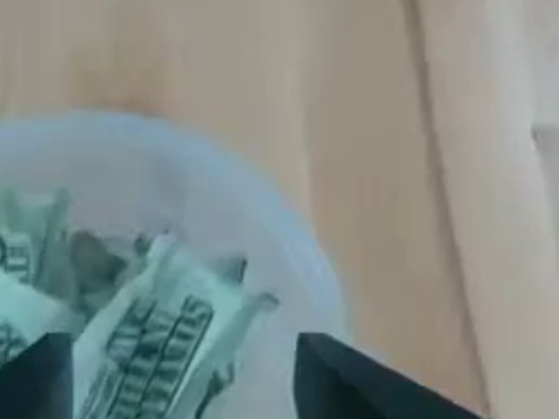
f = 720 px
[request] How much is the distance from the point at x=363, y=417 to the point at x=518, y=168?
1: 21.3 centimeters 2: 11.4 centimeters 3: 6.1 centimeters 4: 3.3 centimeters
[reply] 1
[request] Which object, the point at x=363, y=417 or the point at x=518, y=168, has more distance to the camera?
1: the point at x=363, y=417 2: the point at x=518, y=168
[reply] 2
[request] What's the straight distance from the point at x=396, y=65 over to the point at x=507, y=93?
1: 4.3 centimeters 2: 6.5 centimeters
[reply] 1
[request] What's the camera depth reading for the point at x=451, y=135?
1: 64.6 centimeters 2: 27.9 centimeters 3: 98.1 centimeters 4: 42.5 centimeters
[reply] 2
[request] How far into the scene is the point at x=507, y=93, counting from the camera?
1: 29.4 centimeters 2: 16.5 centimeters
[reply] 1
